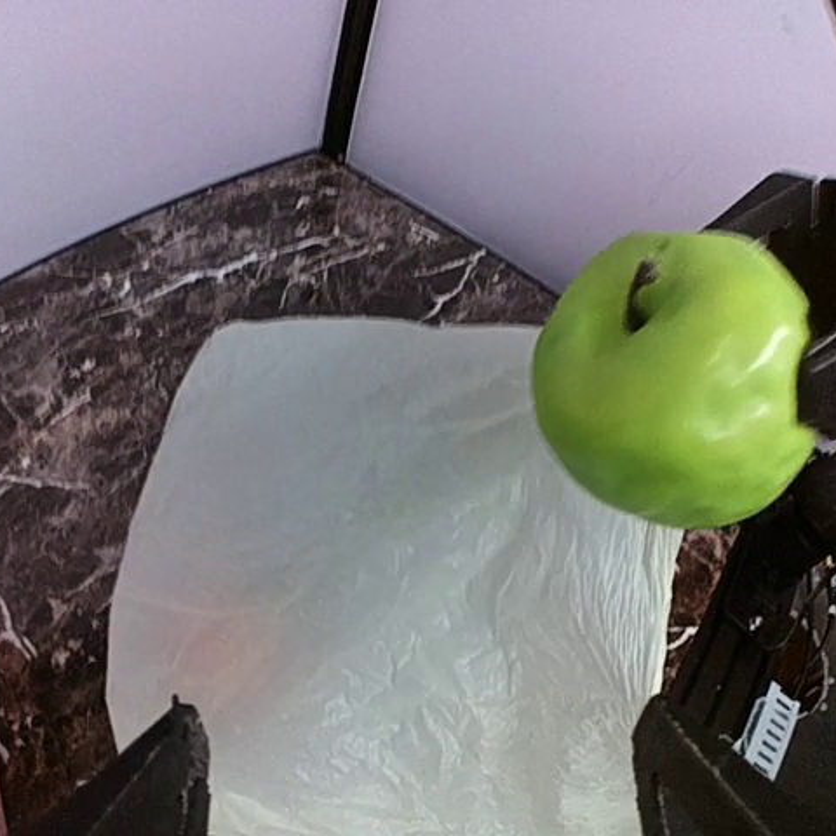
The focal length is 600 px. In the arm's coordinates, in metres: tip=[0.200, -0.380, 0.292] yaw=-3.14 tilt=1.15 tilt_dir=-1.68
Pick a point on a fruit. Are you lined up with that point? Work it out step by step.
Fruit: at (671, 349)
Spot straight below the gripper: (308, 813)
Gap right in the image ~ 0.043 m
Gap up in the image ~ 0.066 m
Image right, in the arm's axes = (cos(yaw), sin(yaw)) = (cos(-3.14), sin(-3.14)) = (-1.000, -0.002)
Image up, in the arm's axes = (-sin(yaw), cos(yaw)) = (0.002, -1.000)
Move = gap right * image right + gap up * image up = 0.043 * (-1.000, -0.002) + 0.066 * (0.002, -1.000) = (-0.043, -0.066) m
Goal = tip + move = (0.200, -0.380) + (-0.043, -0.066) = (0.157, -0.446) m
Length of the move = sqrt((-0.043)**2 + (-0.066)**2) = 0.079 m
Lined up (within 0.02 m)? 0.079 >= 0.02, so no
